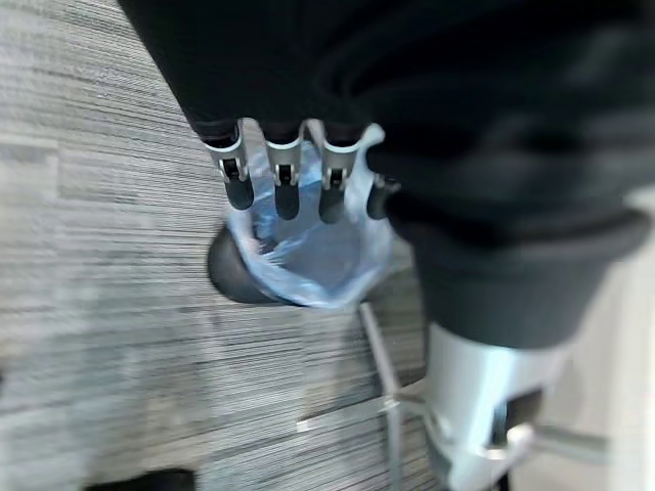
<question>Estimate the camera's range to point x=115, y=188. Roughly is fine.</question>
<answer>around 21 inches</answer>
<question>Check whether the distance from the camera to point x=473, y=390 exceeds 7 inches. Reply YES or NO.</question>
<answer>NO</answer>
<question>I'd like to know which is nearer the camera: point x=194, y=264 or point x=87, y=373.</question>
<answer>point x=87, y=373</answer>
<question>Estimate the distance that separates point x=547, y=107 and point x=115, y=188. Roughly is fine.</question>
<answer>around 25 inches</answer>
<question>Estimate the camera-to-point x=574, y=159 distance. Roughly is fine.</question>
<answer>around 2 inches</answer>
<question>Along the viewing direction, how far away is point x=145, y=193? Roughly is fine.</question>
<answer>around 21 inches</answer>
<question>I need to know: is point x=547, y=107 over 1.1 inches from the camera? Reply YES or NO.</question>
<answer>YES</answer>
